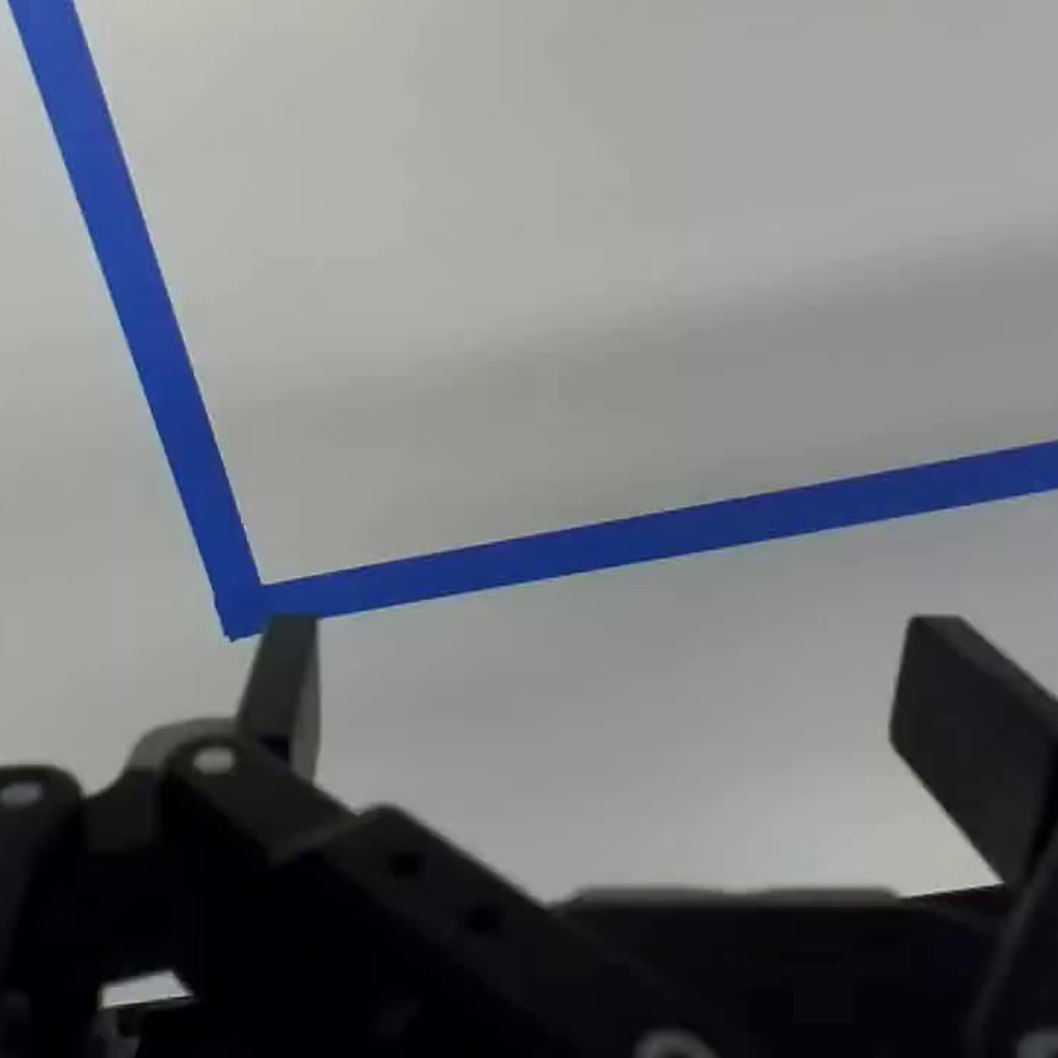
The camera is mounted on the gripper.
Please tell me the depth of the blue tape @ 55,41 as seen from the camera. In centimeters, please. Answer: About 39.7 centimeters
